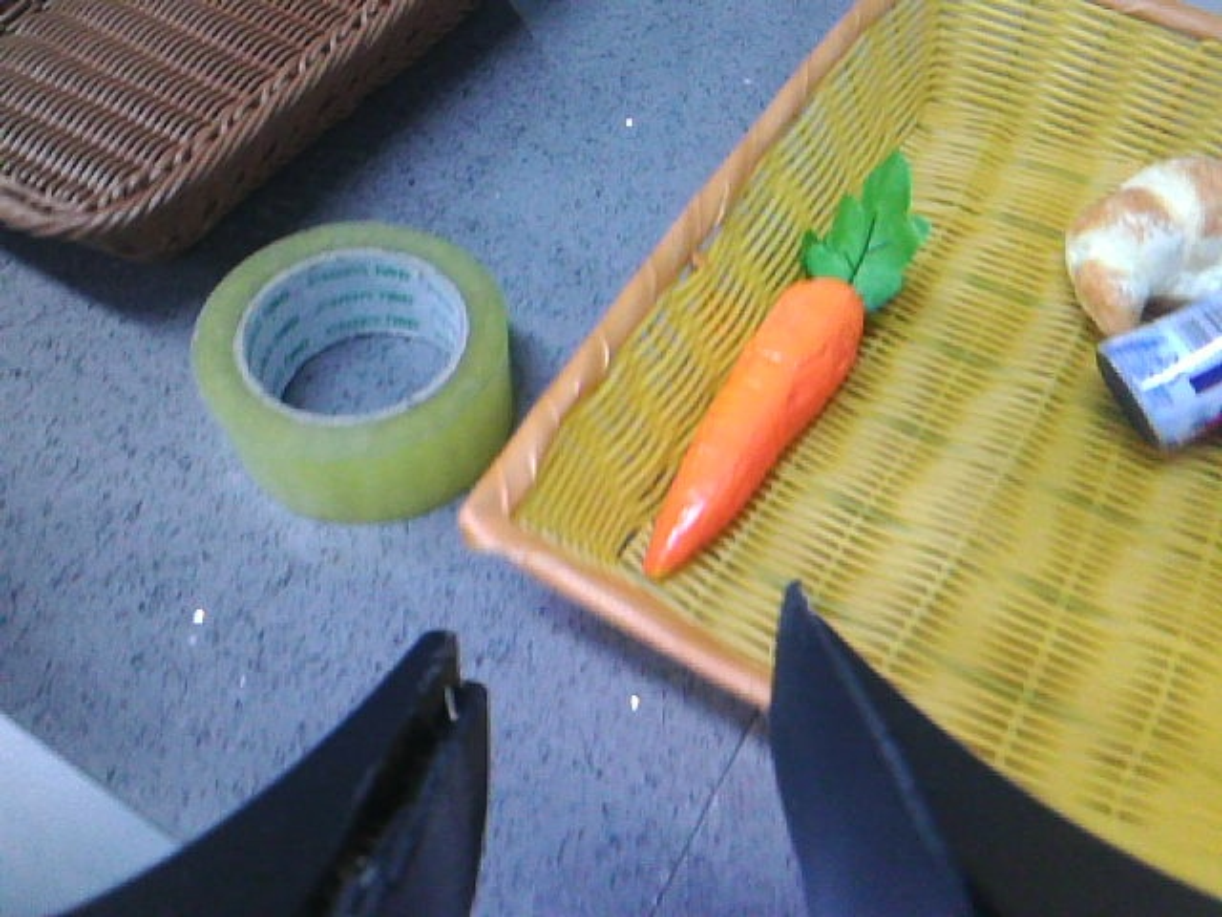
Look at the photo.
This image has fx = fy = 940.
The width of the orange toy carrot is 4cm.
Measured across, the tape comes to 11cm.
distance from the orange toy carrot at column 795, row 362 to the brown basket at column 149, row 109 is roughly 33cm
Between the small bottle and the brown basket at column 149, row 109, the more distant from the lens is the brown basket.
